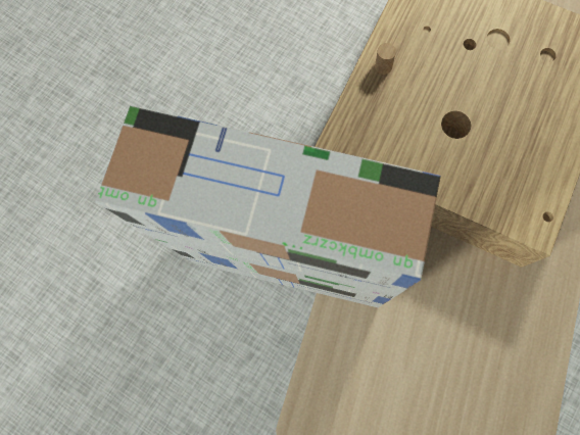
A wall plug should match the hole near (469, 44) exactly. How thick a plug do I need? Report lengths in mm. 12mm
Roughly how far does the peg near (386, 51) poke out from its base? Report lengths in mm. 26mm
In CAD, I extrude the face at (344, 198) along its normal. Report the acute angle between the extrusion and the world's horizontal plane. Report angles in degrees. 90 deg
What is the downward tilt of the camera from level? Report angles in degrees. 77 deg
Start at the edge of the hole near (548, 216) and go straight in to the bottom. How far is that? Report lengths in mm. 7mm
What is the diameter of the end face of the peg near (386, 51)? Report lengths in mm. 15mm
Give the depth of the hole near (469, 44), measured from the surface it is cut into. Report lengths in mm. 9mm
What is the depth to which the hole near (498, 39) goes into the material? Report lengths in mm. 4mm
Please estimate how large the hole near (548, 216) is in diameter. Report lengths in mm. 9mm
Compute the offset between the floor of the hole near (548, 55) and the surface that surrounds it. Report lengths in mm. 5mm
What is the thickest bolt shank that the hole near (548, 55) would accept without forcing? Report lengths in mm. 14mm
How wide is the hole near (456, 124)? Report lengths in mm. 25mm
